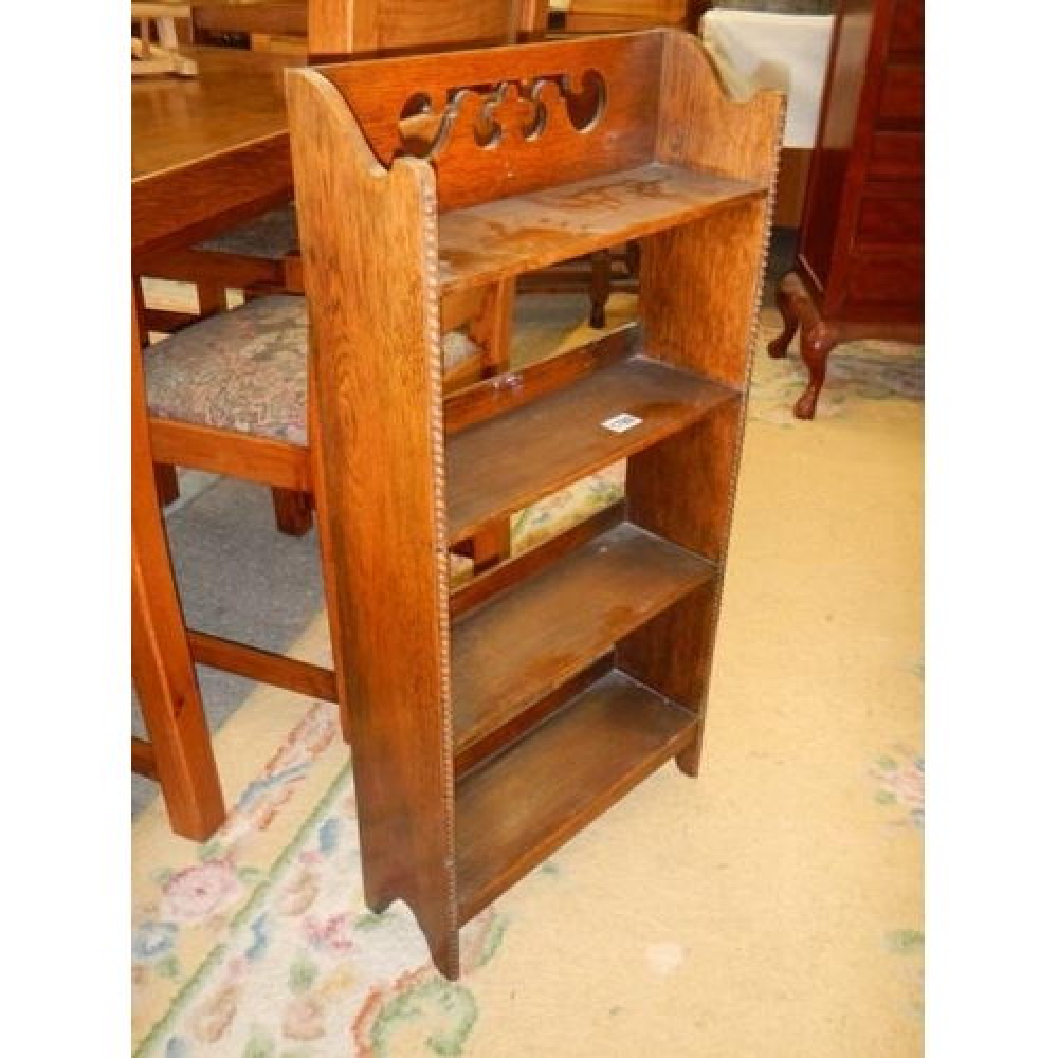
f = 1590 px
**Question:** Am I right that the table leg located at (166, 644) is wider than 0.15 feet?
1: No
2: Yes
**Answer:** 2

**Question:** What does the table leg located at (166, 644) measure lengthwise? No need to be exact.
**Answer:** 2 feet

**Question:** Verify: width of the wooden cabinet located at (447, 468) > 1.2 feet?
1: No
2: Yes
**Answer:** 2

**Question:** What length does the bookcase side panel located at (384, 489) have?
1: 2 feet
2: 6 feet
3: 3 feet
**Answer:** 3

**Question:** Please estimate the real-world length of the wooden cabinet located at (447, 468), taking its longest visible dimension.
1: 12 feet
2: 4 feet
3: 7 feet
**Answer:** 2

